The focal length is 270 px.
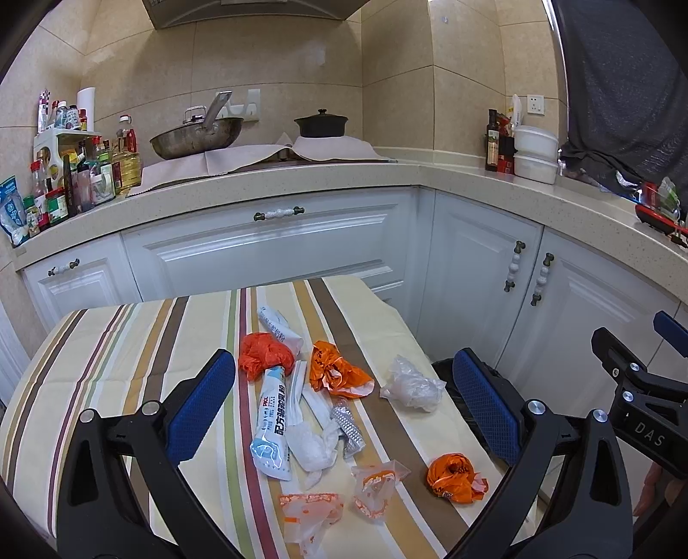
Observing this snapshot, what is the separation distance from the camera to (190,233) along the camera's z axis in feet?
1.705

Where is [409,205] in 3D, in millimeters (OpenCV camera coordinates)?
(189, -214, 748)

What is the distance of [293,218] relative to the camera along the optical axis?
2.030 feet

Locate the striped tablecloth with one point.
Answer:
(108, 344)

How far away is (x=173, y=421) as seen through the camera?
62mm

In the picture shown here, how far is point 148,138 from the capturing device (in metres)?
0.747

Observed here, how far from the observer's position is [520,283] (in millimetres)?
492

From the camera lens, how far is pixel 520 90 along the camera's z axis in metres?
0.716

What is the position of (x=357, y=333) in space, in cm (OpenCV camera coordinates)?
(1.8, 8.3, 39.1)

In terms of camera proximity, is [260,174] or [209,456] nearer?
[209,456]

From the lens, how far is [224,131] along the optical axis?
0.622 meters

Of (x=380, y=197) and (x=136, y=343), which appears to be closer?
(x=136, y=343)

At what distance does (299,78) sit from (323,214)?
771 mm

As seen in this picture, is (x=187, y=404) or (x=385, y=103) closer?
(x=187, y=404)

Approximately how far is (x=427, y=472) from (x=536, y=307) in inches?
17.61

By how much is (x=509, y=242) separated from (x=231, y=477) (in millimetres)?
630

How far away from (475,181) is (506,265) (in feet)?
0.665

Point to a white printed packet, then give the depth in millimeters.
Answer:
(277,327), 357 millimeters

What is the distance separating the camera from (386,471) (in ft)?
0.537
